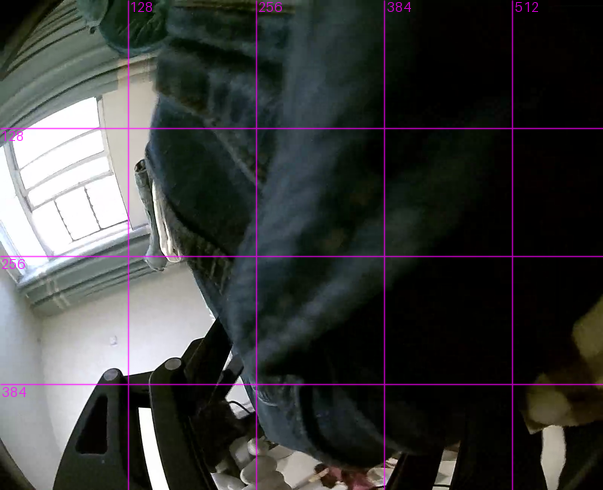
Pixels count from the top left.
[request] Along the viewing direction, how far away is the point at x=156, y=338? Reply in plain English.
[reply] 2.42m or so.
